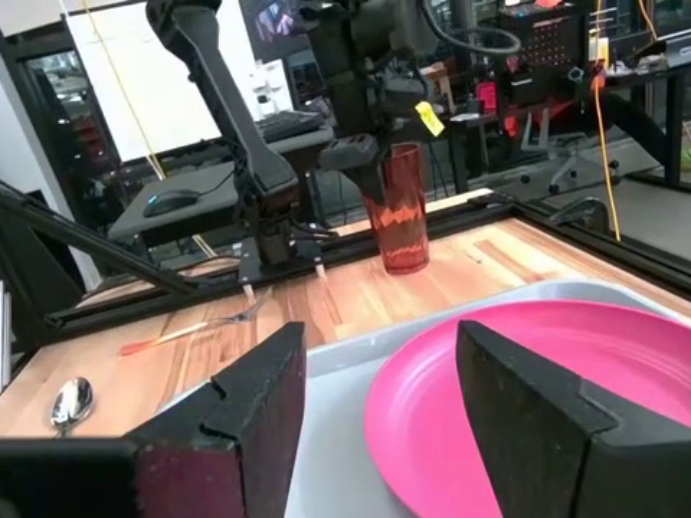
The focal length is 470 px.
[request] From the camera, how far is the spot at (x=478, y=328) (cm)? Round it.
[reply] Depth: 10 centimetres.
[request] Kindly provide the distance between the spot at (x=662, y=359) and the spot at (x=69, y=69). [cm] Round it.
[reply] It's about 349 centimetres.
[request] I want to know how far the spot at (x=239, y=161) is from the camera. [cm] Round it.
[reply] Its depth is about 63 centimetres.
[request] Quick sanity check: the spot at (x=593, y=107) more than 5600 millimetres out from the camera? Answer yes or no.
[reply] no
